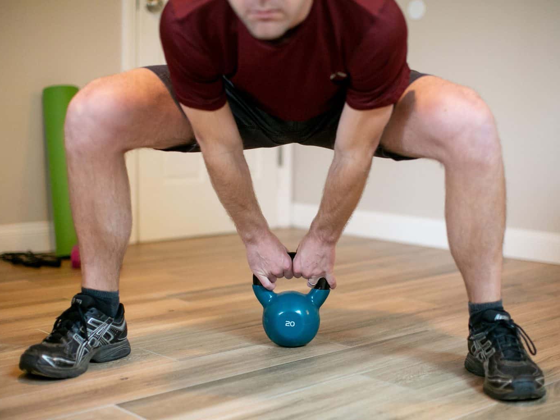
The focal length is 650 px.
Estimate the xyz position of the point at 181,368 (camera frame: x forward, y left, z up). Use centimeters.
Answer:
(131, 20, -32)

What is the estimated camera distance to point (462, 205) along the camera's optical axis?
1.25 metres

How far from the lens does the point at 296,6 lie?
1028 millimetres

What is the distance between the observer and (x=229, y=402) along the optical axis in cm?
113

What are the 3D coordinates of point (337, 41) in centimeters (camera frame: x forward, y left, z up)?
(109, -9, 28)

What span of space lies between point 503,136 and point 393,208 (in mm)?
664

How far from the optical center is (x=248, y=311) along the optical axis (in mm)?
1809

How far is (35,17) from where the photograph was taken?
2.68 m

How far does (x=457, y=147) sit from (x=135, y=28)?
2.12 m

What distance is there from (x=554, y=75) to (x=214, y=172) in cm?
189

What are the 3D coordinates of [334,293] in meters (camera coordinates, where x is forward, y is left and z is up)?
(2.06, -0.17, -0.26)

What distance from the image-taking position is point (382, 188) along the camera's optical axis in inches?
129

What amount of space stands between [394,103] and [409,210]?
80.8 inches

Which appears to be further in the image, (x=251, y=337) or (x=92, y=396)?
(x=251, y=337)

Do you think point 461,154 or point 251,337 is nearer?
point 461,154

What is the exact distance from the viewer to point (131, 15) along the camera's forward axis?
9.64 ft

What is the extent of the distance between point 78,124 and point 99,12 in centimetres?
175

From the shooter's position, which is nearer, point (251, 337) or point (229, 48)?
point (229, 48)

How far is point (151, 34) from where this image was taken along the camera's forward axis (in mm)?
3002

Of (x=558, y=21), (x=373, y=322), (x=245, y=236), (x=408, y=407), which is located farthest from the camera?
(x=558, y=21)

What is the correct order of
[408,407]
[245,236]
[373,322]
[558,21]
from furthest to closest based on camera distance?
[558,21]
[373,322]
[245,236]
[408,407]

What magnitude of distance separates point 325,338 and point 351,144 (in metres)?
0.55

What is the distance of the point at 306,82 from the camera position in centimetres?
119
